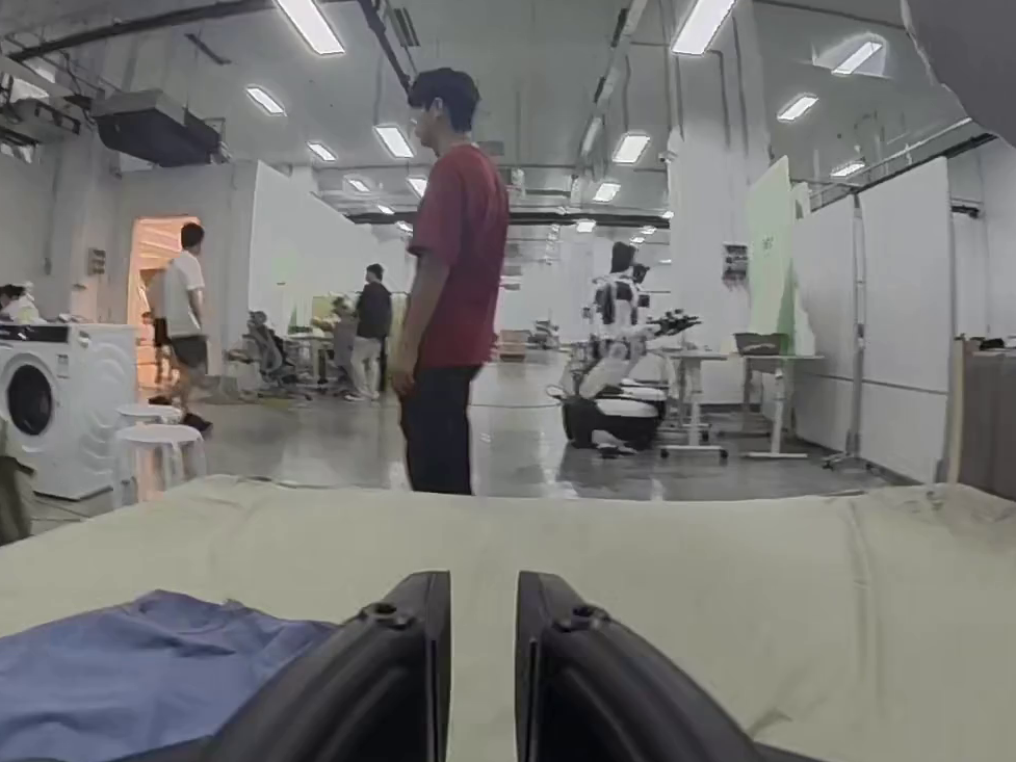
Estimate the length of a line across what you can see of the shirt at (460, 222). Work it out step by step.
Actual size: about 66.6 cm
Edge pixels: (444, 366), (469, 142)
Size in the image = sqrt((469 - 444)^2 + (366 - 142)^2) = 225 px
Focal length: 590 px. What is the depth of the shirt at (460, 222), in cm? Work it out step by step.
Distance = focal length * actual size / size in the image = 590 * 66.6 / 225 = 174.6 cm
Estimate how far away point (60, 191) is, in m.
6.473
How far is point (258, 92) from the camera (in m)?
8.550
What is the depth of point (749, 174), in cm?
622.6
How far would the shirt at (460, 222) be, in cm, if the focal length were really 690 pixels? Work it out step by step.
Distance = focal length * actual size / size in the image = 690 * 66.6 / 225 = 204.2 cm
